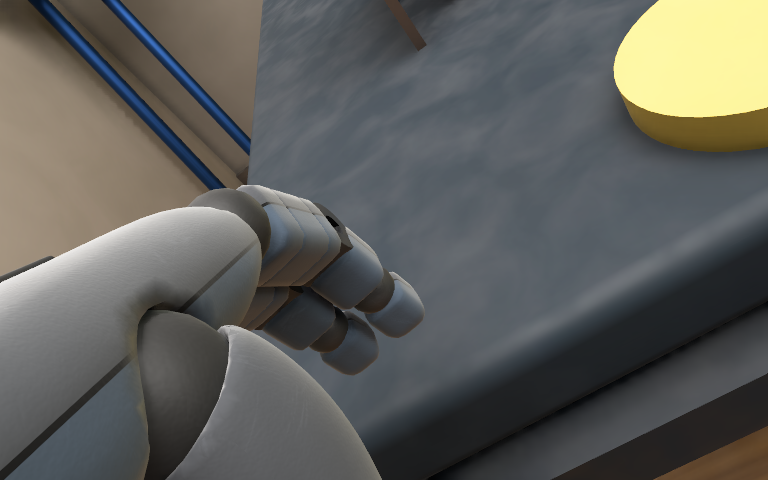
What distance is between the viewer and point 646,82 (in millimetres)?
243

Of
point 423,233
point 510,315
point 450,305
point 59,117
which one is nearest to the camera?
point 510,315

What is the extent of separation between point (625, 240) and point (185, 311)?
18.3 cm

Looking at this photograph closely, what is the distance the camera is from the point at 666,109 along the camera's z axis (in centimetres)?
22.6

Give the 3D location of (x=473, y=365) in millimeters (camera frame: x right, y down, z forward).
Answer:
(35, 48, 226)

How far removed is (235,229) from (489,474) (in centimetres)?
19.0

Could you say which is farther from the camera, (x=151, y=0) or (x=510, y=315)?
(x=151, y=0)

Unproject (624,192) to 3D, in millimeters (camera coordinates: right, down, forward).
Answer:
(97, -19, 236)

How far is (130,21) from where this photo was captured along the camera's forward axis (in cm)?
168.8

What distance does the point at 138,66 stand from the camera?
207.0cm

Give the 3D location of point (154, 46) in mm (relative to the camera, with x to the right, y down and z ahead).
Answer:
(-673, -567, 1717)

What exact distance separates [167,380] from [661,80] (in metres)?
0.234

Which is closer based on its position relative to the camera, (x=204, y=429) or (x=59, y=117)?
(x=204, y=429)

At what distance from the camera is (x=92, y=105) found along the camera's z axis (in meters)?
1.744

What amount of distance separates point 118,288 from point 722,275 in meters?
0.203

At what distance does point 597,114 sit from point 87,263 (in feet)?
0.832

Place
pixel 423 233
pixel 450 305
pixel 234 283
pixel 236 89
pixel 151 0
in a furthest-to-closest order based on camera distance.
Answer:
pixel 236 89 > pixel 151 0 > pixel 423 233 > pixel 450 305 > pixel 234 283

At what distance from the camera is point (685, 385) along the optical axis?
0.734ft

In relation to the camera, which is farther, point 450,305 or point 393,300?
point 450,305

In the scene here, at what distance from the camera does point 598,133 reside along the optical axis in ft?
0.879

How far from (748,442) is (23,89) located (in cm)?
173.3

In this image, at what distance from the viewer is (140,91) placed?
205.8 centimetres

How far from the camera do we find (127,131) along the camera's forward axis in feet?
6.013
